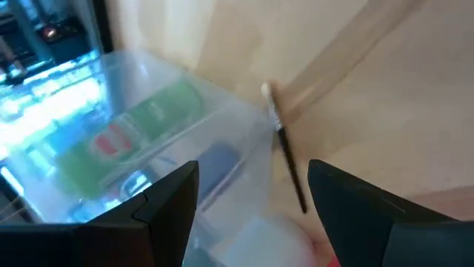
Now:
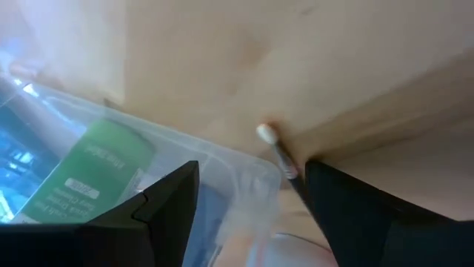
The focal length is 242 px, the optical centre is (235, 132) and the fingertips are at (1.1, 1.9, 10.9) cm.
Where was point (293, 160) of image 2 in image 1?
[281, 111]
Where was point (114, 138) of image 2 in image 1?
[176, 94]
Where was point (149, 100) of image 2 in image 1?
[210, 67]
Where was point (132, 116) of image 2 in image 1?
[196, 78]
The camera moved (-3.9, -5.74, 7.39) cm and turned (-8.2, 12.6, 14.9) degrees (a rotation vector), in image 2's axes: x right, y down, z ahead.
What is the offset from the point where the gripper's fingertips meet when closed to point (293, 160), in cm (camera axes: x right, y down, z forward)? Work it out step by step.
Match in image 1: (281, 111)
Lens distortion: small
Without the rotation = (281, 111) rotated by (8.2, -12.6, -14.9) degrees = (217, 72)
Shift in y = 72 - 160 = -88 px
Pixels from centre = 72 - 132 = -60 px
Depth = (focal length · move down - pixels from centre · move ahead) / shift = (242 · (-5.74) - (-60) · 7.39) / (-88) = (-1389.08 - (-443.4)) / (-88) = -945.68 / (-88) = 10.7 cm
Right of the camera = (x - centre x) · depth / focal length = (293 - 235) · 10.7 / 242 = 2.6 cm
Down from the camera = (y - centre y) · depth / focal length = (160 - 132) · 10.7 / 242 = 1.2 cm
Offset = (right, down, depth) - fingertips = (2.6, 1.2, 10.7) - (1.1, 1.9, 10.9) = (1.5, -0.7, -0.2) cm
Would the fingertips close on that exact spot? yes
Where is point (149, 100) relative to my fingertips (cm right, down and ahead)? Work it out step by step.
Match in image 1: (210, 67)
Lens distortion: small
Without the rotation = (210, 67) rotated by (8.2, -12.6, -14.9) degrees = (129, 40)
Shift in y = 40 - 100 = -60 px
Pixels from centre = 40 - 132 = -92 px
Depth = (focal length · move down - pixels from centre · move ahead) / shift = (242 · (-5.74) - (-92) · 7.39) / (-60) = (-1389.08 - (-679.88)) / (-60) = -709.2 / (-60) = 11.8 cm
Right of the camera = (x - centre x) · depth / focal length = (149 - 235) · 11.8 / 242 = -4.2 cm
Down from the camera = (y - centre y) · depth / focal length = (100 - 132) · 11.8 / 242 = -1.6 cm
Offset = (right, down, depth) - fingertips = (-4.2, -1.6, 11.8) - (1.1, 1.9, 10.9) = (-5.3, -3.5, 0.9) cm
Would the fingertips close on that exact spot? no
